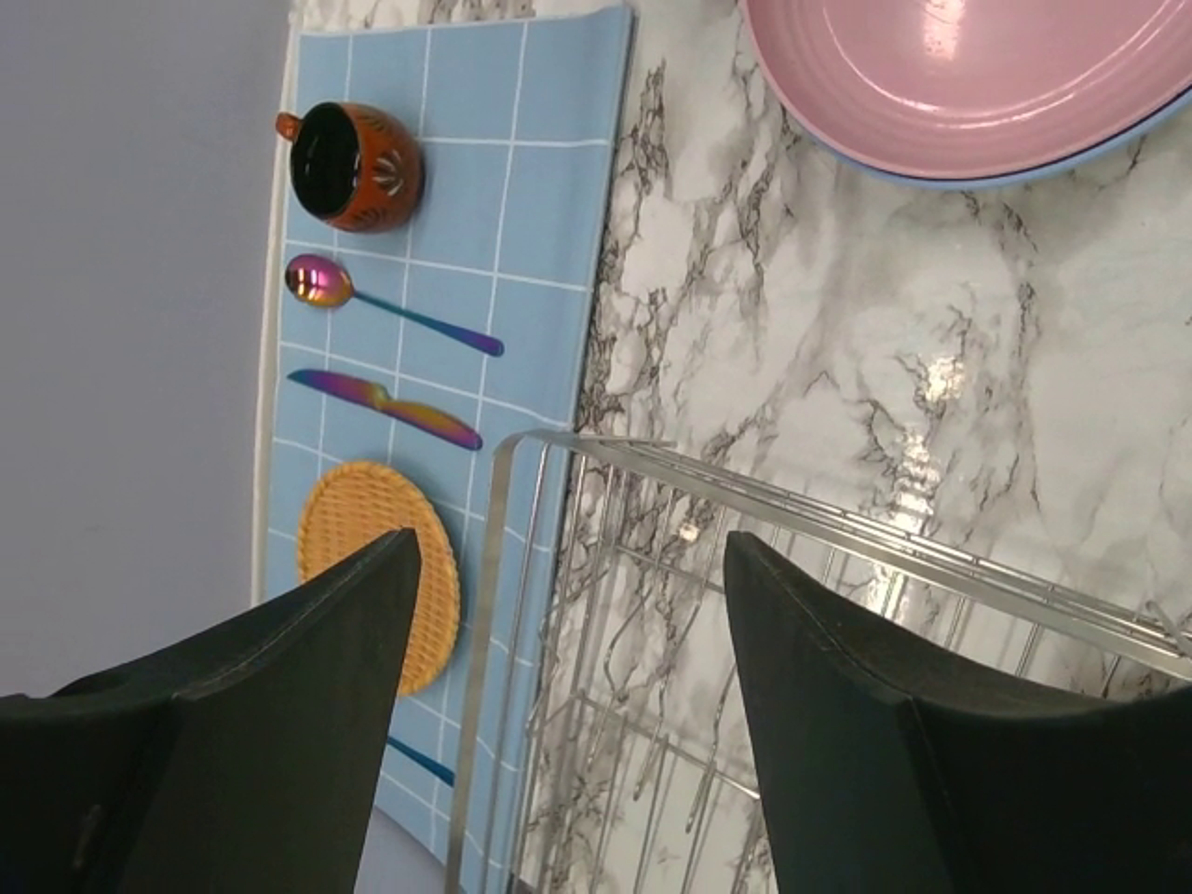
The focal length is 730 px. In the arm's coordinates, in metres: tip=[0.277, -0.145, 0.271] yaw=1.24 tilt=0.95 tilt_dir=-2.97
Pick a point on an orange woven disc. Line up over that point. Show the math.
Orange woven disc: pixel (358, 501)
Where the gripper would land: (880, 459)
Gap right in the image ≈ -0.375 m
Gap up in the image ≈ -0.047 m
Image right, in the arm's axes = (cos(yaw), sin(yaw)) = (cos(1.24), sin(1.24)) = (0.325, 0.946)
Image up, in the arm's axes = (-sin(yaw), cos(yaw)) = (-0.946, 0.325)
Move = gap right × image right + gap up × image up = -0.375 × (0.325, 0.946) + (-0.047) × (-0.946, 0.325) = (-0.077, -0.370) m
Target = tip + move = (0.277, -0.145) + (-0.077, -0.370) = (0.200, -0.515) m
Distance to move = √((-0.077)² + (-0.370)²) = 0.378 m
Lined up already (within 0.02 m)? 0.378 ≥ 0.02, so no
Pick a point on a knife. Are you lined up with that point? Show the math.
Knife: pixel (362, 392)
Where the gripper would land: (880, 459)
Gap right in the image ≈ -0.379 m
Gap up in the image ≈ 0.036 m
Image right, in the arm's axes = (cos(yaw), sin(yaw)) = (cos(1.24), sin(1.24)) = (0.325, 0.946)
Image up, in the arm's axes = (-sin(yaw), cos(yaw)) = (-0.946, 0.325)
Move = gap right × image right + gap up × image up = -0.379 × (0.325, 0.946) + 0.036 × (-0.946, 0.325) = (-0.157, -0.347) m
Target = tip + move = (0.277, -0.145) + (-0.157, -0.347) = (0.120, -0.492) m
Distance to move = √((-0.157)² + (-0.347)²) = 0.381 m
Lined up (within 0.02 m)? 0.381 ≥ 0.02, so no
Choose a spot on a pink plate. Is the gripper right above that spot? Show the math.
Pink plate: pixel (924, 88)
Where the gripper would land: (880, 459)
Gap right in the image ≈ 0.020 m
Gap up in the image ≈ 0.167 m
Image right, in the arm's axes = (cos(yaw), sin(yaw)) = (cos(1.24), sin(1.24)) = (0.325, 0.946)
Image up, in the arm's axes = (-sin(yaw), cos(yaw)) = (-0.946, 0.325)
Move = gap right × image right + gap up × image up = 0.020 × (0.325, 0.946) + 0.167 × (-0.946, 0.325) = (-0.151, 0.073) m
Target = tip + move = (0.277, -0.145) + (-0.151, 0.073) = (0.126, -0.072) m
Distance to move = √((-0.151)² + 0.073²) = 0.168 m
Lined up (within 0.02 m)? 0.168 ≥ 0.02, so no
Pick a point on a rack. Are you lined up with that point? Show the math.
Rack: pixel (636, 799)
Where the gripper would land: (880, 459)
Gap right in the image ≈ -0.145 m
Gap up in the image ≈ -0.224 m
Image right, in the arm's axes = (cos(yaw), sin(yaw)) = (cos(1.24), sin(1.24)) = (0.325, 0.946)
Image up, in the arm's axes = (-sin(yaw), cos(yaw)) = (-0.946, 0.325)
Move = gap right × image right + gap up × image up = -0.145 × (0.325, 0.946) + (-0.224) × (-0.946, 0.325) = (0.165, -0.210) m
Target = tip + move = (0.277, -0.145) + (0.165, -0.210) = (0.442, -0.355) m
Distance to move = √(0.165² + (-0.210)²) = 0.267 m
Lined up (within 0.02 m)? 0.267 ≥ 0.02, so no
